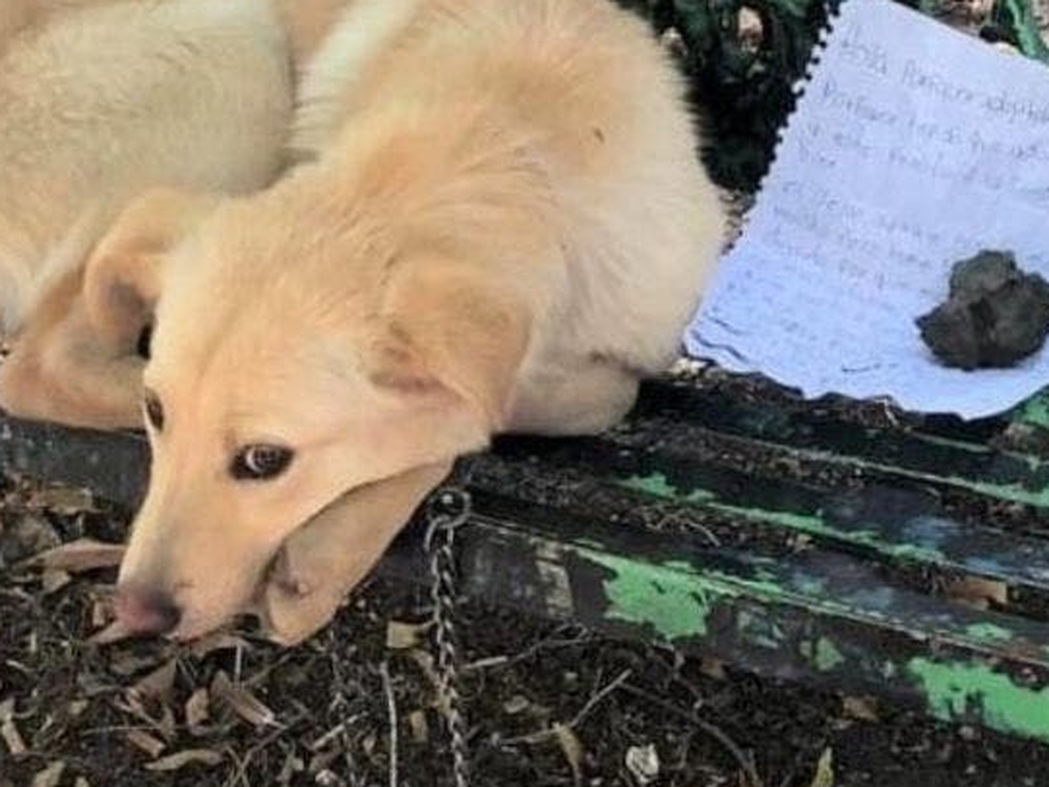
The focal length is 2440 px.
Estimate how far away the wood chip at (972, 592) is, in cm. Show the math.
Edges: (944, 585), (1009, 598)
Physical span ≈ 8.8 cm
Span in the image = sqrt((1009 - 944)^2 + (598 - 585)^2) = 66 px
Depth = focal length * physical span / span in the image = 2440 * 8.8 / 66 = 325.3 cm
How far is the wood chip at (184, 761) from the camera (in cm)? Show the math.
Edges: (146, 766), (221, 754)
Physical span ≈ 10.4 cm
Span in the image = sqrt((221 - 146)^2 + (766 - 754)^2) = 76 px
Depth = focal length * physical span / span in the image = 2440 * 10.4 / 76 = 333.9 cm
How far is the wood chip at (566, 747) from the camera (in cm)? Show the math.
Edges: (556, 722), (583, 776)
Physical span ≈ 8.2 cm
Span in the image = sqrt((583 - 556)^2 + (776 - 722)^2) = 60 px
Depth = focal length * physical span / span in the image = 2440 * 8.2 / 60 = 333.5 cm
